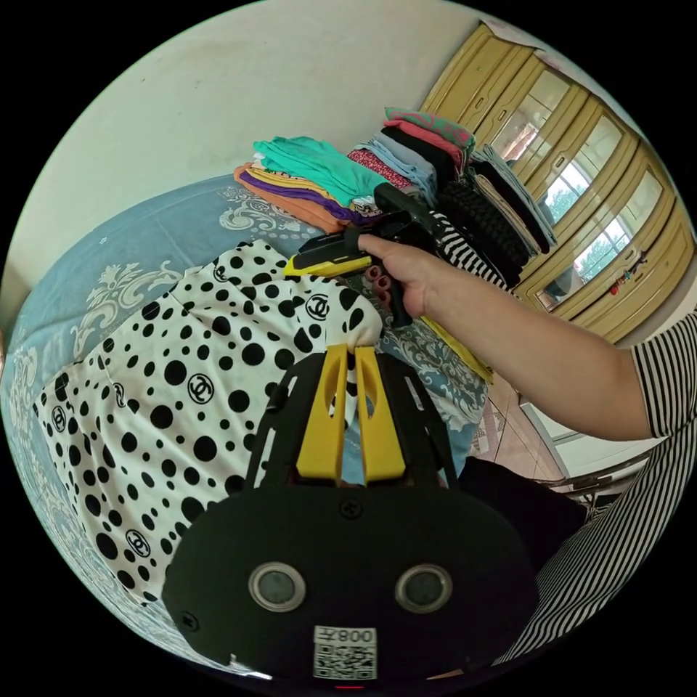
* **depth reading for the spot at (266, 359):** 31cm
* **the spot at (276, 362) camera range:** 31cm
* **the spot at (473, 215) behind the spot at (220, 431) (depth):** 44cm
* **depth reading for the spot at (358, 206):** 46cm
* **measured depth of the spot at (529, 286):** 128cm
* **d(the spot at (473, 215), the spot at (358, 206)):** 60cm
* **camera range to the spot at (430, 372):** 42cm
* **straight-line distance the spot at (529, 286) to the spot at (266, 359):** 200cm
